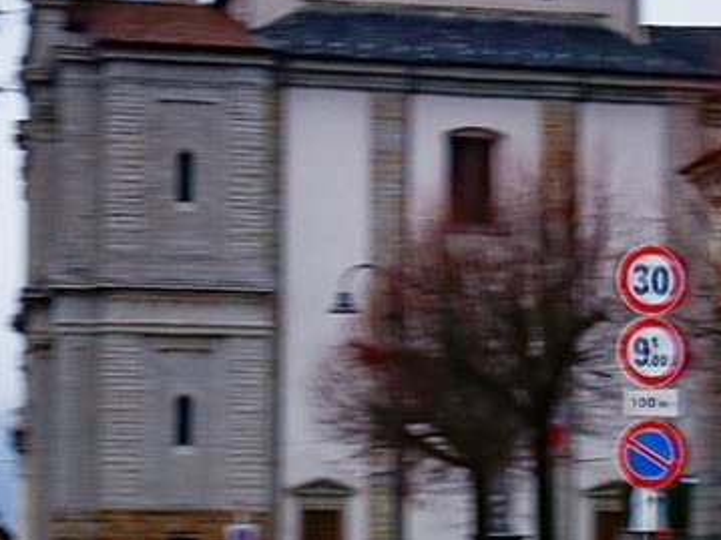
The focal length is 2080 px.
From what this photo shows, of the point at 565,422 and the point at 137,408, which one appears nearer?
the point at 565,422

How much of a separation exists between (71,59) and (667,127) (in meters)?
20.9

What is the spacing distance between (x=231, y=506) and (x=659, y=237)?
82.7ft

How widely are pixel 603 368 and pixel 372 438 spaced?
7.89 metres

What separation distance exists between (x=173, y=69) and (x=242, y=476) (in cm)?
1325

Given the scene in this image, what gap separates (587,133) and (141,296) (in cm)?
1683

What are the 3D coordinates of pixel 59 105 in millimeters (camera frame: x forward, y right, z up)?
(67288, -9760, 5335)

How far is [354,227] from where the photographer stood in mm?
68842

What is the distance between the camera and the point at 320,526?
66349 mm

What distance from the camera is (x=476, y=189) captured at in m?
68.6

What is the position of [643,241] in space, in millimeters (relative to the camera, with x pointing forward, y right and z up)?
(46350, 6278, 623)

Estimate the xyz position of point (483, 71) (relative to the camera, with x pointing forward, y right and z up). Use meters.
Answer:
(70.43, 4.13, 6.71)

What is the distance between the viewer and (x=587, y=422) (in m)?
58.8

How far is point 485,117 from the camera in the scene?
70.7m

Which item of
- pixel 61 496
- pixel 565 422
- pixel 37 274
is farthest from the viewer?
pixel 37 274

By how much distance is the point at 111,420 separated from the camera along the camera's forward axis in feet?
212

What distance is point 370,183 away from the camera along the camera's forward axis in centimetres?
6931

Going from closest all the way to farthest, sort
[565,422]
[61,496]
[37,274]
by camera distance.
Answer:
[565,422]
[61,496]
[37,274]

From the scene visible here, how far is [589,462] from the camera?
67378 mm

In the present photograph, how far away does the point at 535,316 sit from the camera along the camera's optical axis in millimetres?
42053

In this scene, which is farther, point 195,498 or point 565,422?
point 195,498

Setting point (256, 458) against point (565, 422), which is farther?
point (256, 458)

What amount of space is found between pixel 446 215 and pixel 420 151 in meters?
19.6
